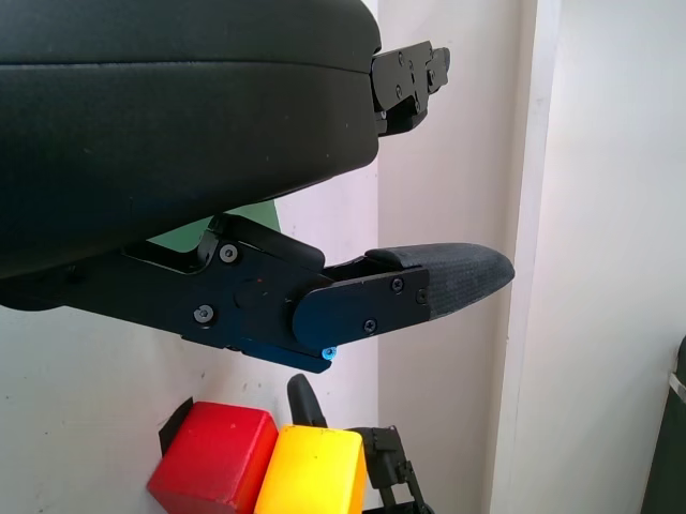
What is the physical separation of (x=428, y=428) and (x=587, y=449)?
265 millimetres

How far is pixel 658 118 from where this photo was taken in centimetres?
54.9

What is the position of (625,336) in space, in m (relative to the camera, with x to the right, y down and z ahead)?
(0.431, 0.127, 0.633)

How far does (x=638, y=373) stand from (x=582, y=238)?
240 millimetres

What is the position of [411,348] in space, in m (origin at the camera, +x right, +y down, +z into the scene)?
(0.113, 0.156, 0.687)

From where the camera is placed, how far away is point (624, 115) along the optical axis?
0.555 metres

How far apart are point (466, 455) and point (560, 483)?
0.170 metres

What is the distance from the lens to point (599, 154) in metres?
0.572

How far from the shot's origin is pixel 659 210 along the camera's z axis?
0.578 metres

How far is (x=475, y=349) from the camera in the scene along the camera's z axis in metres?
0.666

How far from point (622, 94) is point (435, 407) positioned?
1.769 ft

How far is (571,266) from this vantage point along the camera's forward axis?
0.617 metres

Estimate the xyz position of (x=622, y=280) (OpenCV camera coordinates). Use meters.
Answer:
(0.411, 0.040, 0.611)

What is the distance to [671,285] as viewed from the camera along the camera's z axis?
602 millimetres

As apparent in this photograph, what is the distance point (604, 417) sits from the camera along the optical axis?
675 mm

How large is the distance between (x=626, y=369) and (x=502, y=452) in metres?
0.232

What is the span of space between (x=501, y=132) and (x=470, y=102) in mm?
60

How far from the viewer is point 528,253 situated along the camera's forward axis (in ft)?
1.916
